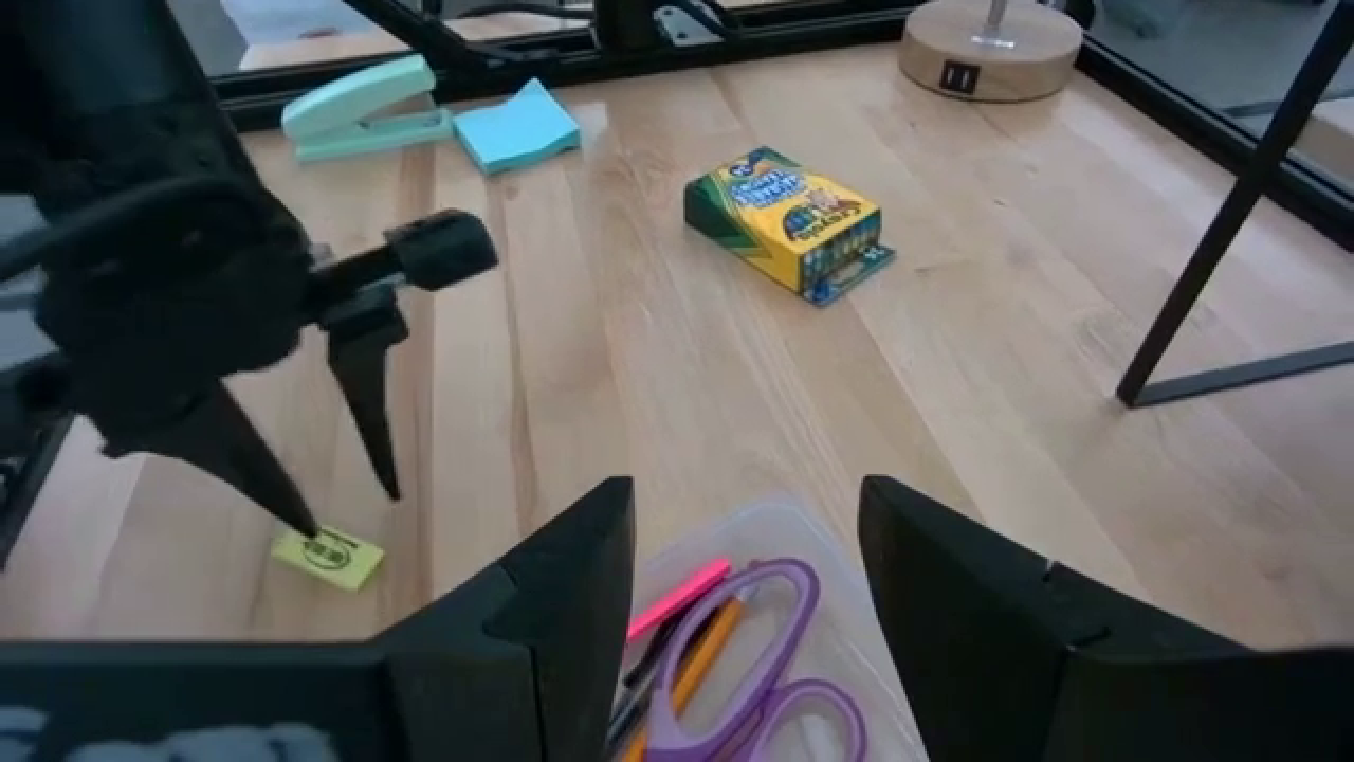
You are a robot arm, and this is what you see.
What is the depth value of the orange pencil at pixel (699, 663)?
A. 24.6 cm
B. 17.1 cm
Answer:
A
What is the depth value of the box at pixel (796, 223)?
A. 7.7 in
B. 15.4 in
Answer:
B
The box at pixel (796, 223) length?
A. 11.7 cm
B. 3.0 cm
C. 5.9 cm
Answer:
A
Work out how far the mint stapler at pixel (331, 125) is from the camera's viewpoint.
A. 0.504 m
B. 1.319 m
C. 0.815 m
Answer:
A
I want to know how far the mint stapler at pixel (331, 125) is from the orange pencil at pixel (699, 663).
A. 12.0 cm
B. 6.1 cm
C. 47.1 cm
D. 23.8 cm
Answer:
C
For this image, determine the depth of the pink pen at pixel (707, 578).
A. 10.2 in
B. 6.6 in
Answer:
A
